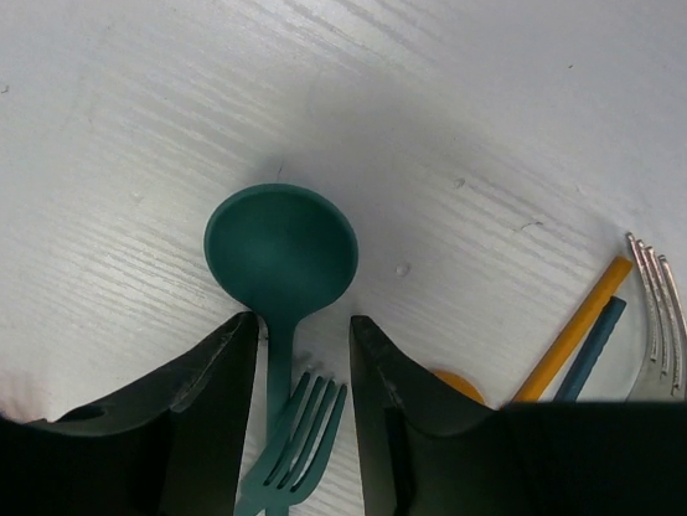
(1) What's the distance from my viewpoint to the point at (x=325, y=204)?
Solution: The depth is 0.130 m.
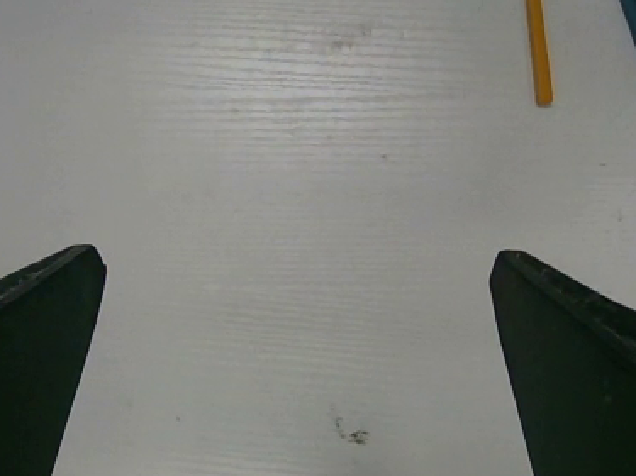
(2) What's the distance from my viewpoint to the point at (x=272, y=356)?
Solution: The depth is 0.313 m.
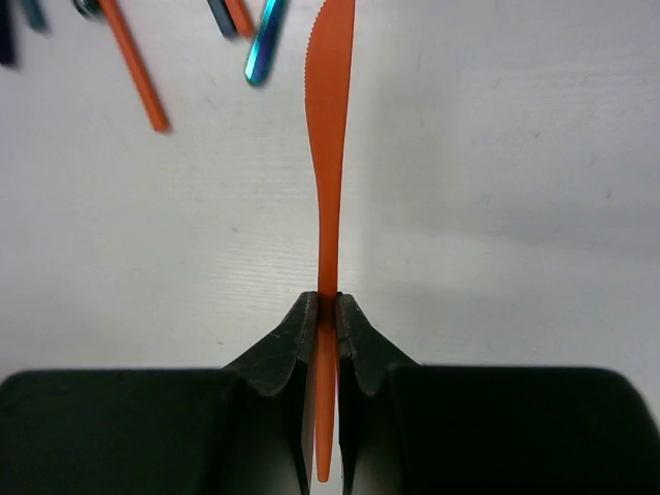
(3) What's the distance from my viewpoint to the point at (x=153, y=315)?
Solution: The depth is 0.252 m.
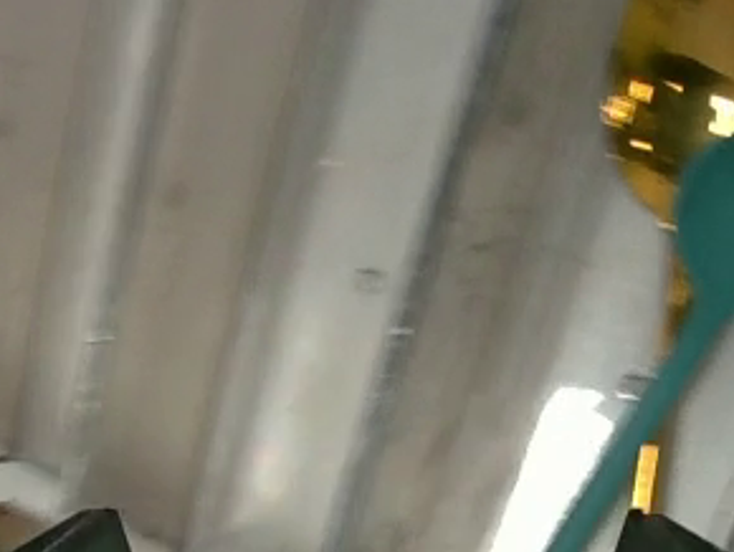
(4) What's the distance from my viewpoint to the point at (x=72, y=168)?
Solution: The depth is 0.332 m.
